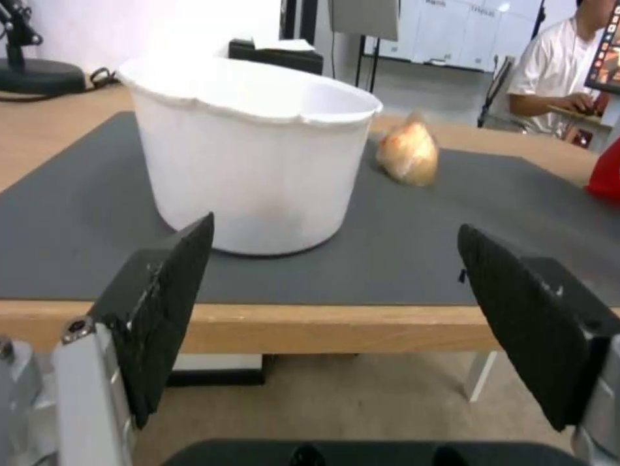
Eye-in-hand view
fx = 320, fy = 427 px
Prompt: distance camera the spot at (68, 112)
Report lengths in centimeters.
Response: about 50.9 centimetres

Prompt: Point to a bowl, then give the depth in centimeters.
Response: (252, 153), 23.1 centimetres

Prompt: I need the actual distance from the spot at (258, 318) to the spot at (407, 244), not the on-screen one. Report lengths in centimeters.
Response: about 17.5 centimetres

